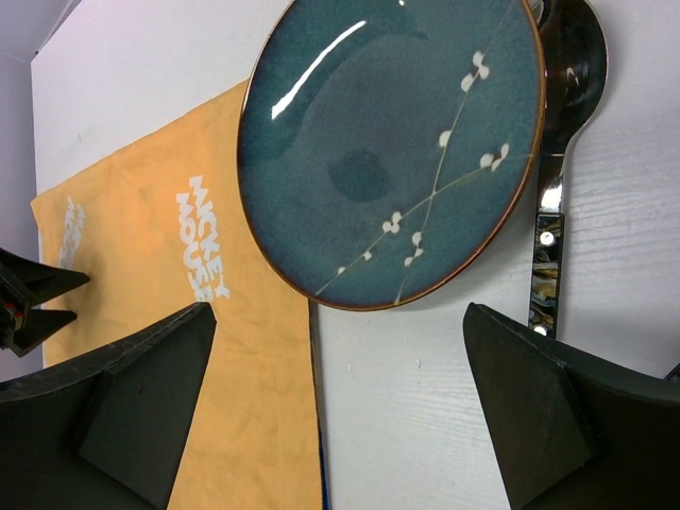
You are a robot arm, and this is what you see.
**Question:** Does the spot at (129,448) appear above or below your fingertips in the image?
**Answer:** Below.

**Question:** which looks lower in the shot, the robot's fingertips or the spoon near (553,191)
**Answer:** The robot's fingertips.

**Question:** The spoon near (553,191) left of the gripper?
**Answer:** No.

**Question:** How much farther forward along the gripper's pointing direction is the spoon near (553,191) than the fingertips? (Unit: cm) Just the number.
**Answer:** 7.0

